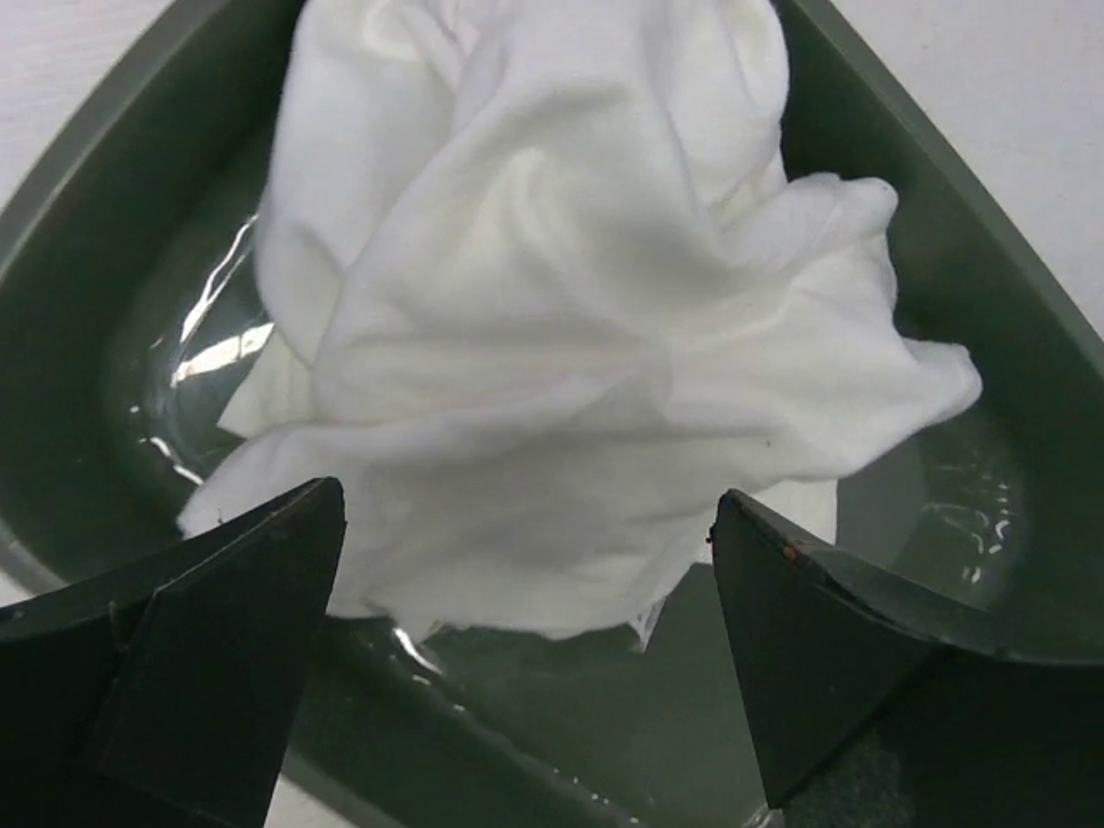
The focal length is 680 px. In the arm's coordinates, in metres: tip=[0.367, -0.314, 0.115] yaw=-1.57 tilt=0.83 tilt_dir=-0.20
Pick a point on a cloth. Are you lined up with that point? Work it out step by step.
Cloth: at (570, 318)
Going straight down, the gripper lands at: (483, 450)
Error right in the image ≈ 0.016 m
Error up in the image ≈ 0.042 m
Image right, in the arm's axes = (cos(yaw), sin(yaw)) = (cos(-1.57), sin(-1.57)) = (0.001, -1.000)
Image up, in the arm's axes = (-sin(yaw), cos(yaw)) = (1.000, 0.001)
Move = error right * image right + error up * image up = 0.016 * (0.001, -1.000) + 0.042 * (1.000, 0.001) = (0.042, -0.016) m
New position = tip + move = (0.367, -0.314) + (0.042, -0.016) = (0.409, -0.330) m
Distance to move = sqrt(0.042^2 + (-0.016)^2) = 0.045 m
Lined up (within 0.02 m)? 0.045 >= 0.02, so no
